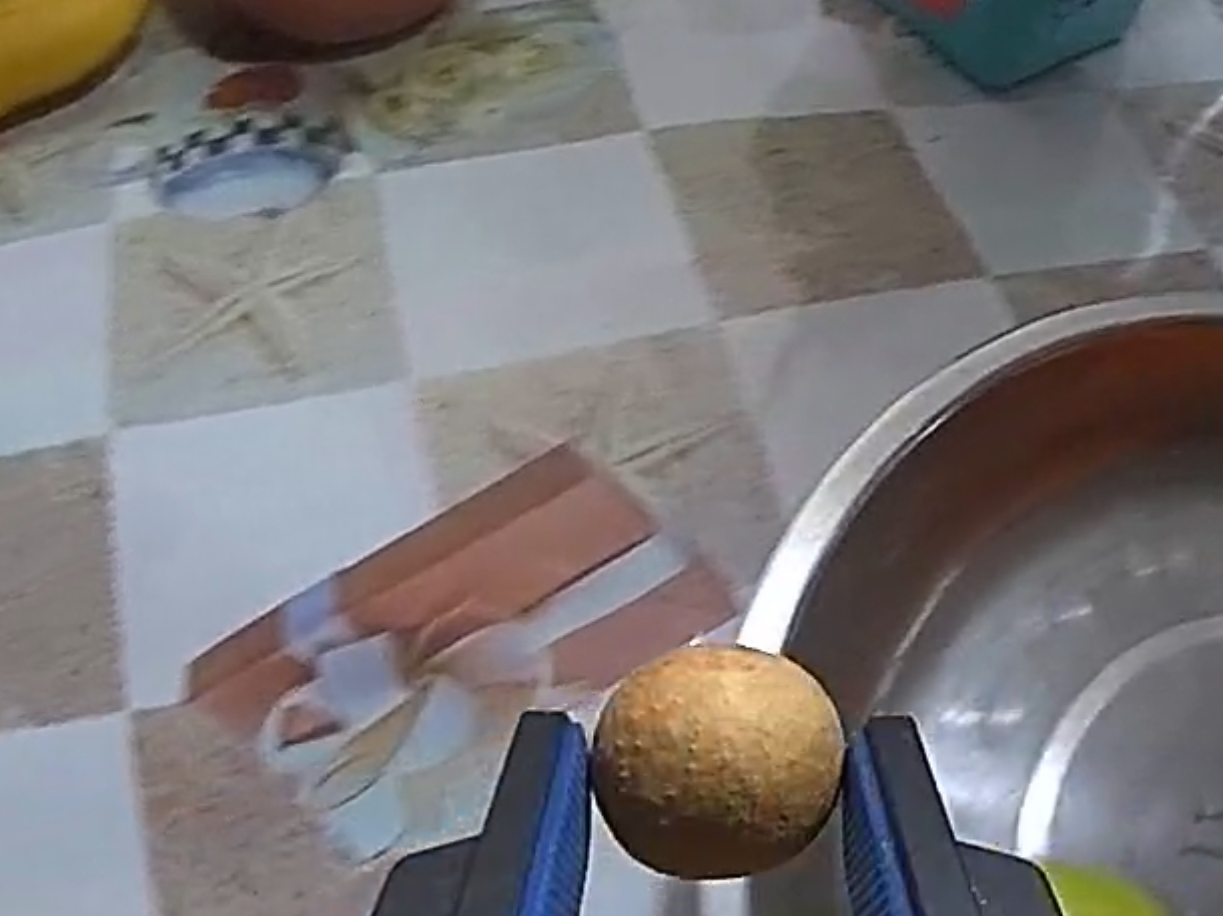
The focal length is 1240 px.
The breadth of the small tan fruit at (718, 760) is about 1 in.
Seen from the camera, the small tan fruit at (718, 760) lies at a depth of 4 in.
